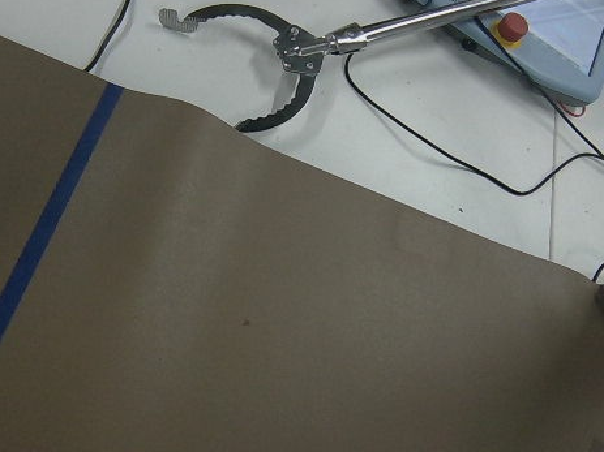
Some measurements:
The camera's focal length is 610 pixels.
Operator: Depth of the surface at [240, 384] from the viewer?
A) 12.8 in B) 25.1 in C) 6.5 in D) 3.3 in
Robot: A)
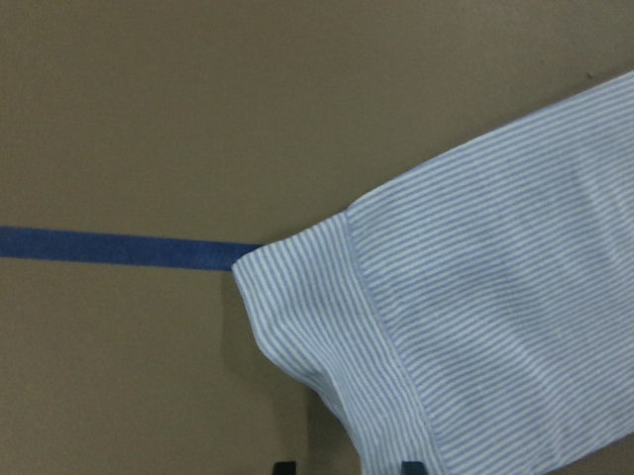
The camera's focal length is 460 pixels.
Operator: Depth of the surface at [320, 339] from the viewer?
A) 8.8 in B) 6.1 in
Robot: B)
